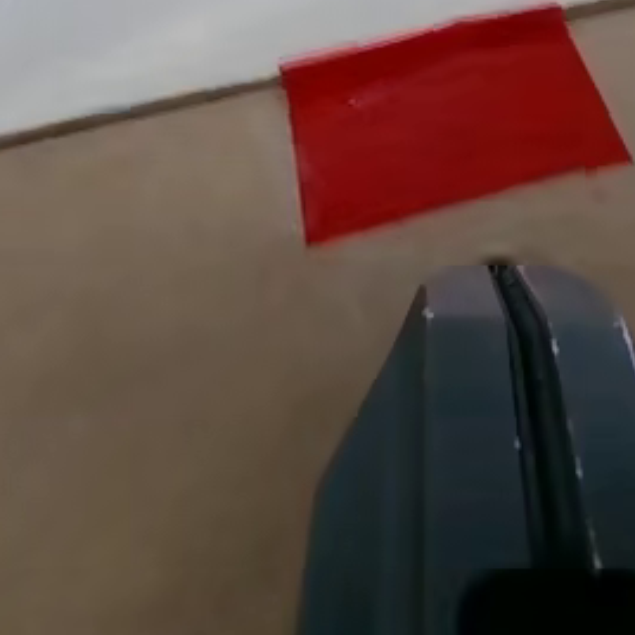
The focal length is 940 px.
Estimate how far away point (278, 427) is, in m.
0.102
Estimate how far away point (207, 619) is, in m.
0.088
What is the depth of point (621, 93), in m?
0.131
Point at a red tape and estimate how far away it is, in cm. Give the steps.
Location: (451, 114)
Endpoints: (296, 154), (590, 79)
Apparent size = √((590 − 296)² + (154 − 79)²) = 303 px
Actual size ≈ 4.3 cm
Depth = focal length × actual size / apparent size = 940 × 4.3 / 303 = 13.3 cm
